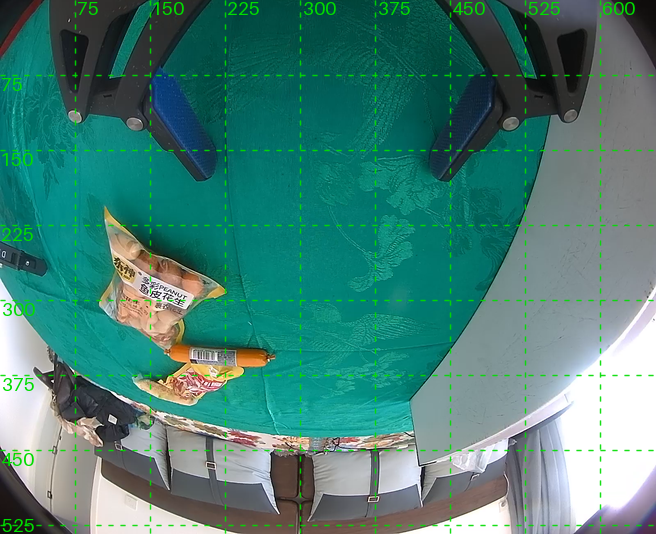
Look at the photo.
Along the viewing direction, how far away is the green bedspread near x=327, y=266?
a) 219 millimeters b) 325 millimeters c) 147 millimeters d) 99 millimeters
c
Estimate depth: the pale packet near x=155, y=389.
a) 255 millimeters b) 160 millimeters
a
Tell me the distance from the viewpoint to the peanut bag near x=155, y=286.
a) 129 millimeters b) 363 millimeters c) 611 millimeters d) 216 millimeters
a
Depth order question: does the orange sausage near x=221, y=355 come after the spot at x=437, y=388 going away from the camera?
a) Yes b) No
b
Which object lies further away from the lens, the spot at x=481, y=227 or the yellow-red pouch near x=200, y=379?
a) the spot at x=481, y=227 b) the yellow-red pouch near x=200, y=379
b
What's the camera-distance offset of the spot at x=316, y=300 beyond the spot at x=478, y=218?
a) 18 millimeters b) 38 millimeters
b
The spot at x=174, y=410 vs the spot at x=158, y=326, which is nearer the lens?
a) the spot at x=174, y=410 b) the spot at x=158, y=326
b
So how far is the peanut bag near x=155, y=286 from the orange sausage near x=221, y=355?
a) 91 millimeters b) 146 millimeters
a
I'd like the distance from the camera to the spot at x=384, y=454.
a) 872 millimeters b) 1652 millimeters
a
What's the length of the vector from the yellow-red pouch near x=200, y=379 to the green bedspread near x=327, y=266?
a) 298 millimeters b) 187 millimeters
b
